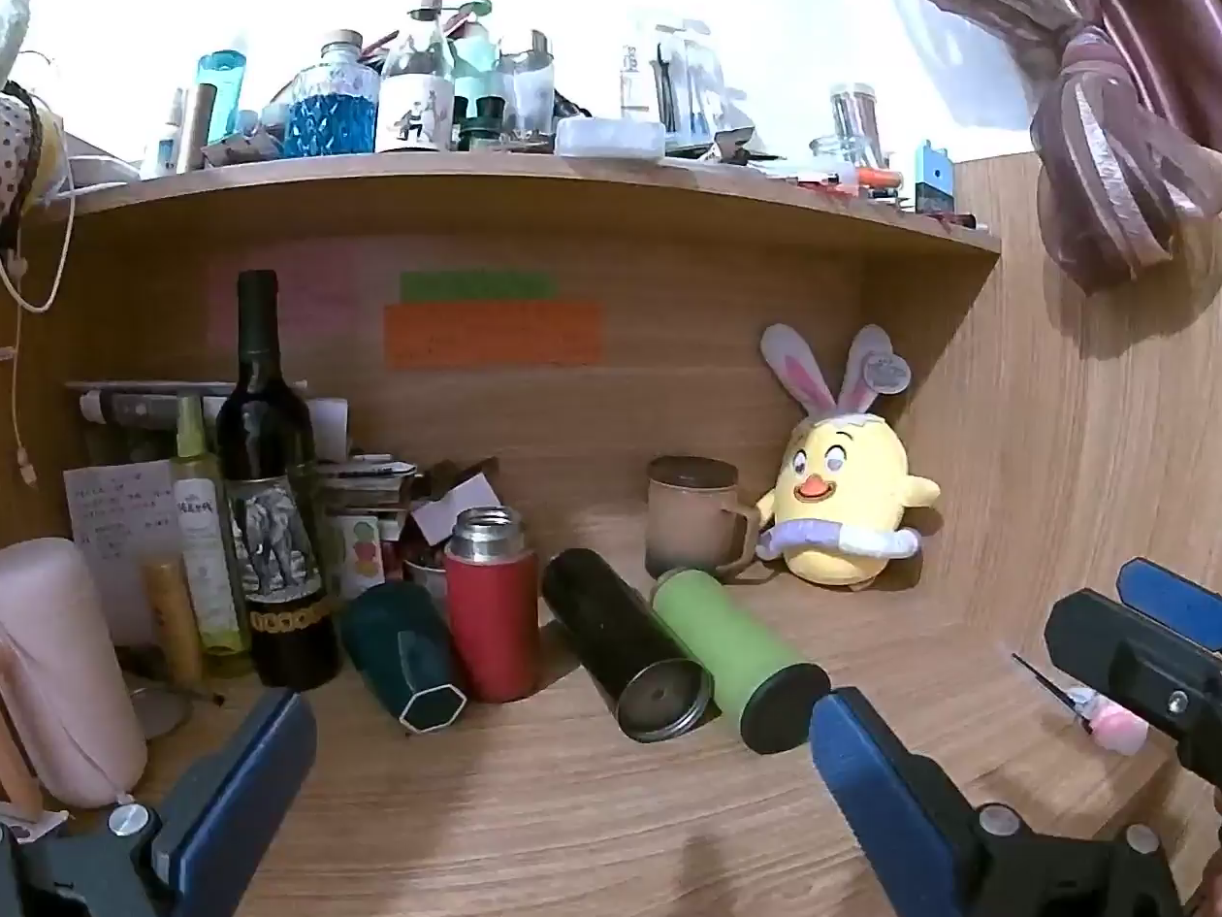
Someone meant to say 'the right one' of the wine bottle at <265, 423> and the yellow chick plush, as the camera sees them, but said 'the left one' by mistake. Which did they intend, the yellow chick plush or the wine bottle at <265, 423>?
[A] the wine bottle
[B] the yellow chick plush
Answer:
[B] the yellow chick plush
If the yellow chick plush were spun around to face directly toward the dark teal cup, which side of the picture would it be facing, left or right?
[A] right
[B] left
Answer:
[B] left
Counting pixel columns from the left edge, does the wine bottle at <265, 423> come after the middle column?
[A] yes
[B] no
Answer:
[B] no
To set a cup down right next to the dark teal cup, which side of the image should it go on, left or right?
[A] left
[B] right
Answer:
[A] left
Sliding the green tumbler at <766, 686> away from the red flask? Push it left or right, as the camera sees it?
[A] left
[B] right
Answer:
[B] right
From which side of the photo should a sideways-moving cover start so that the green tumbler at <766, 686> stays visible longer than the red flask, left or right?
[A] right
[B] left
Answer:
[B] left
